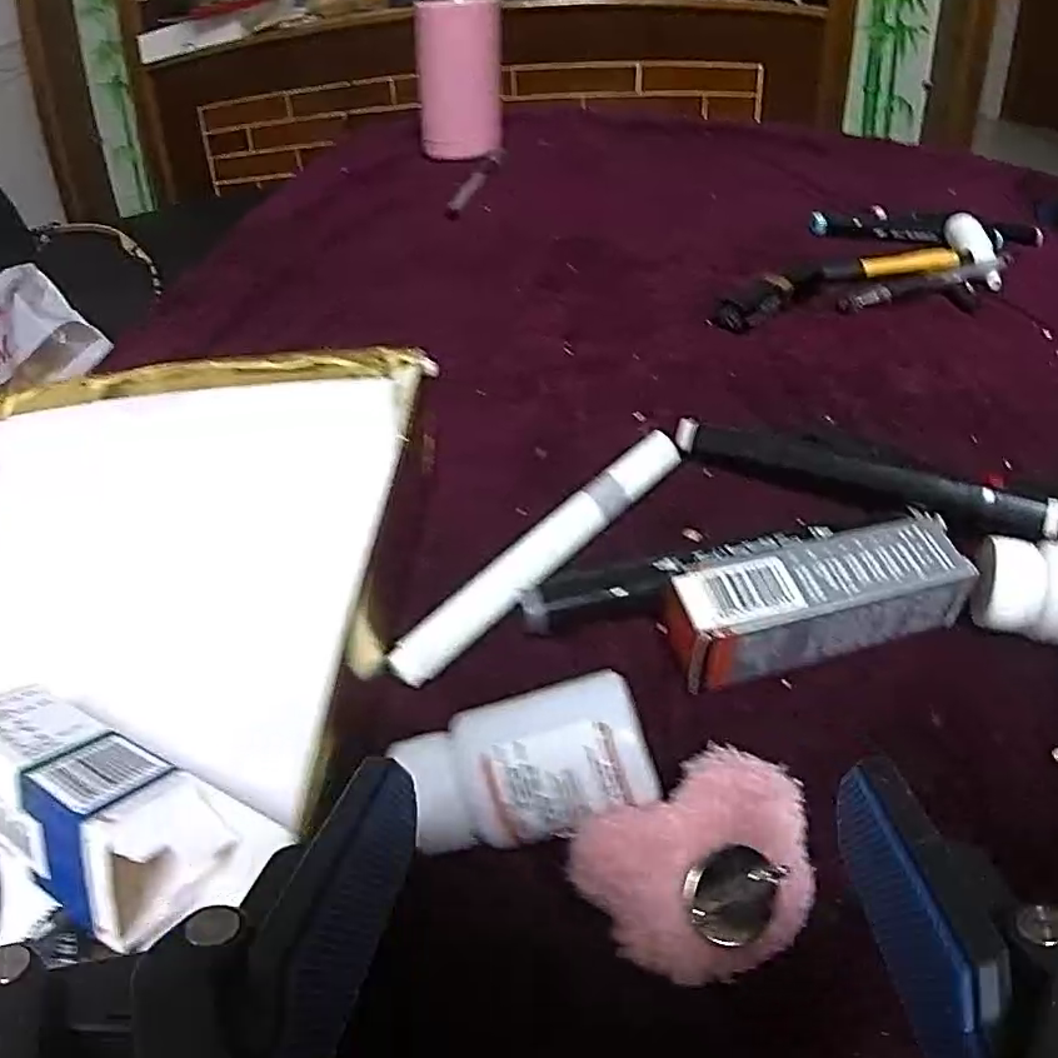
Question: Find the true width of the grey barcode box at (802, 603).
Answer: 36 mm

Question: what's the real distance the white stick at (593, 508) to the pink fluffy puff at (634, 852)
Answer: 128 mm

